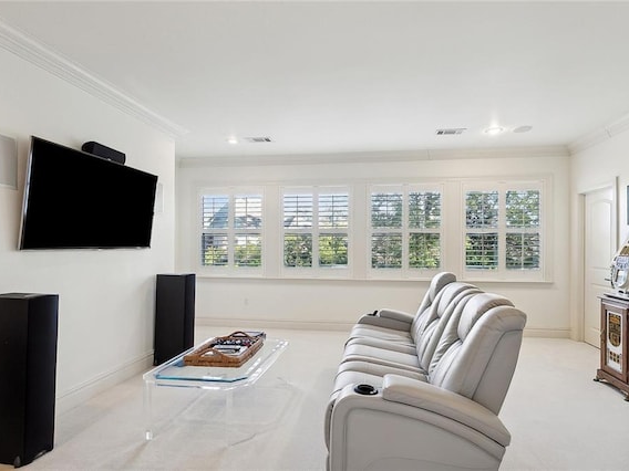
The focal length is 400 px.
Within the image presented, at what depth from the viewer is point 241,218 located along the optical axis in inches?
246

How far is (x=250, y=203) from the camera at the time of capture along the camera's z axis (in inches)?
244

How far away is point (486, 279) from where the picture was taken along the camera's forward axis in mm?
5478

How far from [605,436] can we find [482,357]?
1576mm

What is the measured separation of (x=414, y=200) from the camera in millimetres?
5739

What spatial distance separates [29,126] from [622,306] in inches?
190

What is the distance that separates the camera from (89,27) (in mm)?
2512

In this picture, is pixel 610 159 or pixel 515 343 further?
pixel 610 159

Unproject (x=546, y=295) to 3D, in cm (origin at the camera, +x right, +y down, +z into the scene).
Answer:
(315, 82, 530)

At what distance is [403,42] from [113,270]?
3027 mm

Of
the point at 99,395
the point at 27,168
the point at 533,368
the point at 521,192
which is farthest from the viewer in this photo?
the point at 521,192

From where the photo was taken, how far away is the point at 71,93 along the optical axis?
3.16m

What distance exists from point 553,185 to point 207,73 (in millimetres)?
4673

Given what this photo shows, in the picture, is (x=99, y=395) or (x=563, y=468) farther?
(x=99, y=395)

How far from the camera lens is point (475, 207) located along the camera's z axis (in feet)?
18.2

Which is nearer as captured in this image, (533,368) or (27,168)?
(27,168)

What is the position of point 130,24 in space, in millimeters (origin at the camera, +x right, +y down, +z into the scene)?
(-1116, -1280, 2461)

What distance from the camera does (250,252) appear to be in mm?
6185

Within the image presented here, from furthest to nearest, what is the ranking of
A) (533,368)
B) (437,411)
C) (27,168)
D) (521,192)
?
1. (521,192)
2. (533,368)
3. (27,168)
4. (437,411)

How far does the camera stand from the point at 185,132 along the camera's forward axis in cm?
469

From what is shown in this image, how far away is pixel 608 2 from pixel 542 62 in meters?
0.70

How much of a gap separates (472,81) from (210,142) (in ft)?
11.1

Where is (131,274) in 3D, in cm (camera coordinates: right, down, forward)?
(-175, 38, 387)
